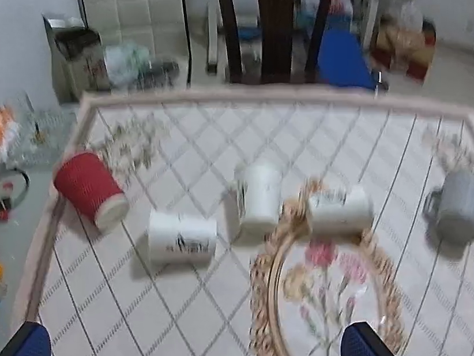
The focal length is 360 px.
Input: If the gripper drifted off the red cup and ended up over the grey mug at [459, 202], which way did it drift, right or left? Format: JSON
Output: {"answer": "right"}
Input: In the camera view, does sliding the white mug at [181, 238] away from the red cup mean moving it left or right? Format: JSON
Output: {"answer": "right"}
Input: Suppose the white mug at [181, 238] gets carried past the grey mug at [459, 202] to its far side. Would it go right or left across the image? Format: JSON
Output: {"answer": "right"}
